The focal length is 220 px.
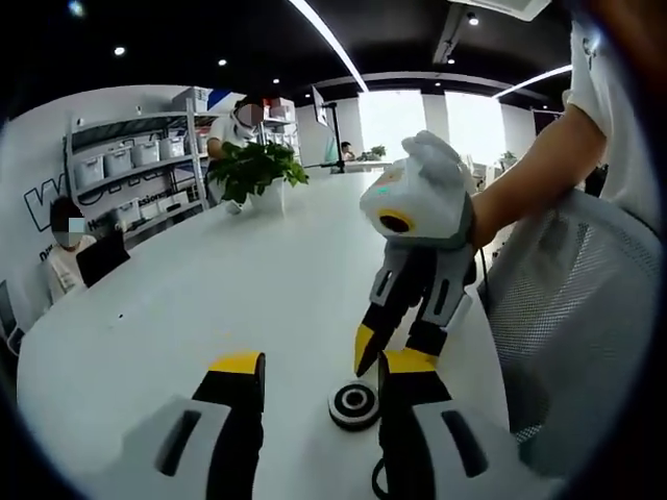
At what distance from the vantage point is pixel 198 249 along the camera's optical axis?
545 mm

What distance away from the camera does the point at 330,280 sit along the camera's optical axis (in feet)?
1.121

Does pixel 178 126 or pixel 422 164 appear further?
pixel 178 126

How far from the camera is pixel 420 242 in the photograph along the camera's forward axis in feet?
0.572

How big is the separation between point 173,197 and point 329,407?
106.07 inches

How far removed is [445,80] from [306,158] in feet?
13.965

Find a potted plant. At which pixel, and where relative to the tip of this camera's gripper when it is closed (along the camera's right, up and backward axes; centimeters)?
(254, 167), offset (-26.2, 35.8, -58.0)

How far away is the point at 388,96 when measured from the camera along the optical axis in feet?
14.512

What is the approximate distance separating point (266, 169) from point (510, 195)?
0.713 metres

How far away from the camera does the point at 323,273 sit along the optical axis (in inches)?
14.35

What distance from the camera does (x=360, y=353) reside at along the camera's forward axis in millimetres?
182

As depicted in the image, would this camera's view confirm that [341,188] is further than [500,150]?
No

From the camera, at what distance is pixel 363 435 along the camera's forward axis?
127mm

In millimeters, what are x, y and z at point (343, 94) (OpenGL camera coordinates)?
(375, 4145, -4653)

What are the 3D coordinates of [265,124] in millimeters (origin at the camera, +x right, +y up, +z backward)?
(-1236, 2497, -3625)

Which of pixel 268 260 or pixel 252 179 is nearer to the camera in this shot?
pixel 268 260

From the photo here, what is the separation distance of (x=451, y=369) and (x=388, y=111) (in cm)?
593.0

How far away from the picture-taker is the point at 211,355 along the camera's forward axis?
0.699 feet
